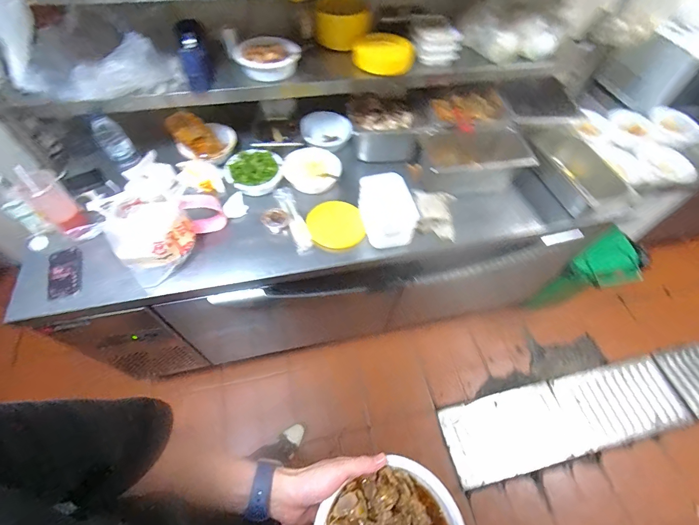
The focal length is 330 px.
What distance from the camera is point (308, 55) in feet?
3.740

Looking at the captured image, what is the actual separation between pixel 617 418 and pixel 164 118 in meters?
2.169

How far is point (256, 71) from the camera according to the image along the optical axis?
948mm

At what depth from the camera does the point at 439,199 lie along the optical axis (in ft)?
3.368

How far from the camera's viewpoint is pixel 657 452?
5.039 feet

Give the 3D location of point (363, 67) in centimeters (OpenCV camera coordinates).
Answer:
(4.3, -58.7, 100.1)

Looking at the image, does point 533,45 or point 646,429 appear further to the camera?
point 646,429

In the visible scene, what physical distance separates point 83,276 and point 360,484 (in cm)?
86.9

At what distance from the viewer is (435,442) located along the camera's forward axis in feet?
4.679

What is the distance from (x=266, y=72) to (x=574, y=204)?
1004 millimetres

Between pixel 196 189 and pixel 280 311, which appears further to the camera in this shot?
pixel 280 311

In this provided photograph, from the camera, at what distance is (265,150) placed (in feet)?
3.582

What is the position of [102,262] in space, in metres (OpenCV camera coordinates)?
(-0.717, -0.001, 0.968)

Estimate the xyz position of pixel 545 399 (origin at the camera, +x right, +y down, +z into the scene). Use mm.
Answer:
(901, 628, 1533)

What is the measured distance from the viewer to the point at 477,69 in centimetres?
109.9

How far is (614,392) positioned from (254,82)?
2.012 metres

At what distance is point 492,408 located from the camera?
1499mm

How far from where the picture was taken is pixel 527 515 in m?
1.260

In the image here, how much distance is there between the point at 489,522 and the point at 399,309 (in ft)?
2.861

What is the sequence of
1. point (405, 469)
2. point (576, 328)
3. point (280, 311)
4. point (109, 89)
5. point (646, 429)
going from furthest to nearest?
1. point (576, 328)
2. point (646, 429)
3. point (280, 311)
4. point (109, 89)
5. point (405, 469)

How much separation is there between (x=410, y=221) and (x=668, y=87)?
1.272m

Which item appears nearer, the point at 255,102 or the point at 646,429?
the point at 255,102

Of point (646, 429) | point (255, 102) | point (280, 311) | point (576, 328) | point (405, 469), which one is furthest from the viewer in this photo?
point (576, 328)
